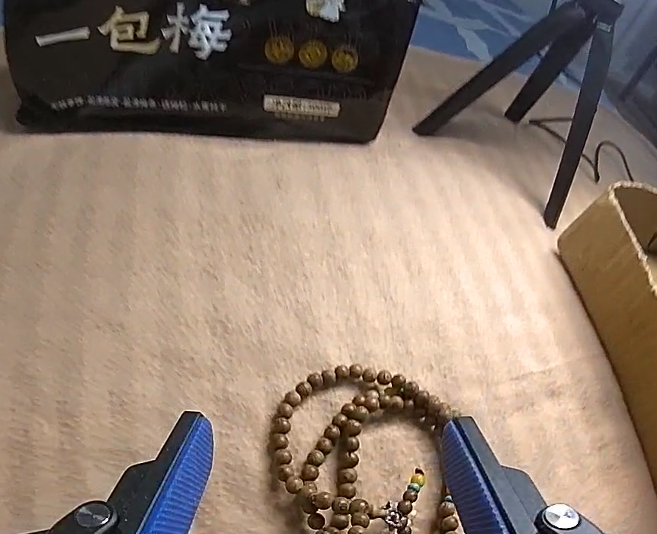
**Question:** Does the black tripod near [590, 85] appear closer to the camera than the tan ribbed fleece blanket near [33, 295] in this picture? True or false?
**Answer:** False.

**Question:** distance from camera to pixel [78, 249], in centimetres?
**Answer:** 20.1cm.

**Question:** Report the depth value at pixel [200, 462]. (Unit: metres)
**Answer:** 0.103m.

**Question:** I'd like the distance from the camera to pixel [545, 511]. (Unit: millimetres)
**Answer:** 73mm.

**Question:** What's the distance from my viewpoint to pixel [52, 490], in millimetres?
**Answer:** 138mm.

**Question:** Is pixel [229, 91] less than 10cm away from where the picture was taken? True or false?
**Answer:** False.

